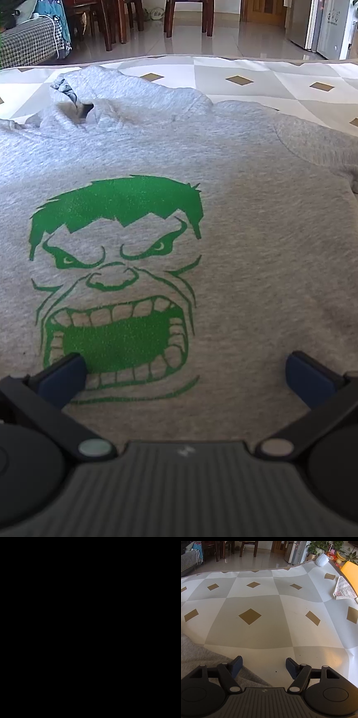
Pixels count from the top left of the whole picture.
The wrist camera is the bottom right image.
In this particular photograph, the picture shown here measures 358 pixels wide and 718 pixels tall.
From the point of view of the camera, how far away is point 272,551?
3.229 m

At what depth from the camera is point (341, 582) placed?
0.902 ft

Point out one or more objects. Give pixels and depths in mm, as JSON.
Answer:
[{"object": "grey sleeve", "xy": [182, 656], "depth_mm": 111}, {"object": "printed paper leaflet", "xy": [344, 588], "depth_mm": 265}]

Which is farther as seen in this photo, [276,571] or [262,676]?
[276,571]

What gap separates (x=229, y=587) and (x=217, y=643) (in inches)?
10.49

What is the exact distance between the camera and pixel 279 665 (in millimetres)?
163

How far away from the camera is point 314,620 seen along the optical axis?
0.854 ft

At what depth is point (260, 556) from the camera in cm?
210.0

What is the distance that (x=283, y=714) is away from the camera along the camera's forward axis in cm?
3.5

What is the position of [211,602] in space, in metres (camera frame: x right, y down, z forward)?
(-0.179, -0.086, 0.271)

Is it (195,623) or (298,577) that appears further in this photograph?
(298,577)

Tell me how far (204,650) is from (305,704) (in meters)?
0.150

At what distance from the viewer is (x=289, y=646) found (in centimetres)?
19.0

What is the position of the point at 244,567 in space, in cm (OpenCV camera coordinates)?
(-38.4, -101.1, 138.3)

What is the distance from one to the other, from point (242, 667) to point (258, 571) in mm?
517

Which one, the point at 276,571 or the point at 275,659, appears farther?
the point at 276,571

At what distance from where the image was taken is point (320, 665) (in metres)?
0.169

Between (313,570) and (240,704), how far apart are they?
524 millimetres
